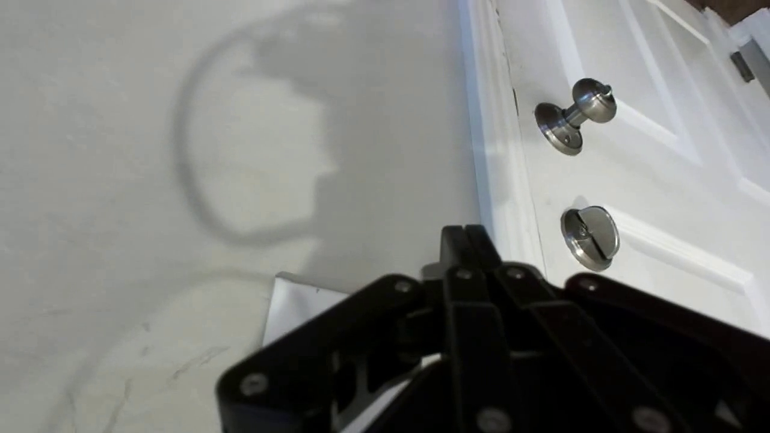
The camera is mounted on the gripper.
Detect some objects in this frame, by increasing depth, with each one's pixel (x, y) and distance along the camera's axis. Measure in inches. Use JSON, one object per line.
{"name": "silver deadbolt lock", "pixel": [591, 234], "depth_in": 16.0}
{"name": "silver door knob", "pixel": [594, 100], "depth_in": 17.8}
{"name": "white door", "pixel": [680, 170], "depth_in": 25.3}

